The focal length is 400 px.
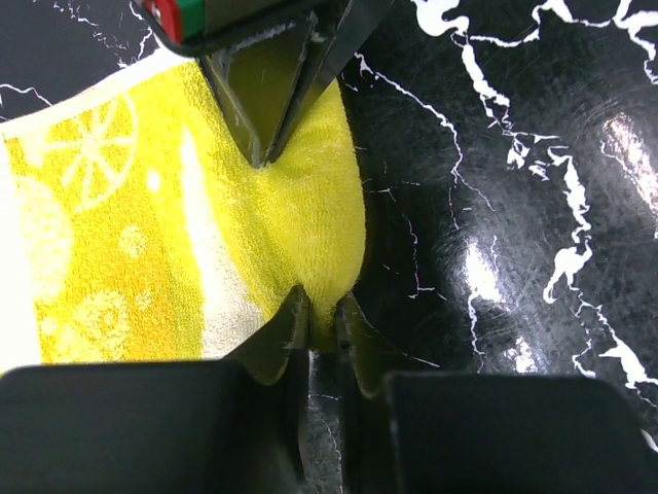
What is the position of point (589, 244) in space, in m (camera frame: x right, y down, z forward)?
(0.089, -0.002, 0.136)

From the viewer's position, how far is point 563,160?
5.35 inches

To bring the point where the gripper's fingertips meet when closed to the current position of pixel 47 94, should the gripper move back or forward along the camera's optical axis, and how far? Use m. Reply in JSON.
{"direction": "forward", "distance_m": 0.029}

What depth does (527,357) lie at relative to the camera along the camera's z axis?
0.142 meters

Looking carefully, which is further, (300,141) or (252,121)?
(300,141)

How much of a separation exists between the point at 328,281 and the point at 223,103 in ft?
0.221

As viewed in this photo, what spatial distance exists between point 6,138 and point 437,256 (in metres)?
0.181

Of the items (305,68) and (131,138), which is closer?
(305,68)

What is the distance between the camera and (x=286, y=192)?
142mm

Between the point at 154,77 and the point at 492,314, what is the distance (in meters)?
0.155

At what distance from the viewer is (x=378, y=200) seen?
0.491ft

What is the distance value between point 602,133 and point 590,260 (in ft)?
0.141

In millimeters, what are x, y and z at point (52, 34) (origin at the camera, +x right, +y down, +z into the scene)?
(-123, -96, 176)

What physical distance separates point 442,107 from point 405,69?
20mm

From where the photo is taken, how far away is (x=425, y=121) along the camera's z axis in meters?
0.145

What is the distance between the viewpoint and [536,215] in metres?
0.139

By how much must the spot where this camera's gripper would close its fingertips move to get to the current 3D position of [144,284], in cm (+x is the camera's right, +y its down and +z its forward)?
(-6.9, -0.6, 0.3)

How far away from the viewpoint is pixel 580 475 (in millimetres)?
29

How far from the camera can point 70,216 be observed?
158mm

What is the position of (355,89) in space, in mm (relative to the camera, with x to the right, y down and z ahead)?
(9, -60, 149)

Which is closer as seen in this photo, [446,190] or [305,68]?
[305,68]

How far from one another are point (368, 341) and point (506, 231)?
0.075m

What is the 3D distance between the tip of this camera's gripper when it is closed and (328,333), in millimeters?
12

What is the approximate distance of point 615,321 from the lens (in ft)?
0.444

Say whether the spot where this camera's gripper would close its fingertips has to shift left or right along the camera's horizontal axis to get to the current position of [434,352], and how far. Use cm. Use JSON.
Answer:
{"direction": "right", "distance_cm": 4.0}
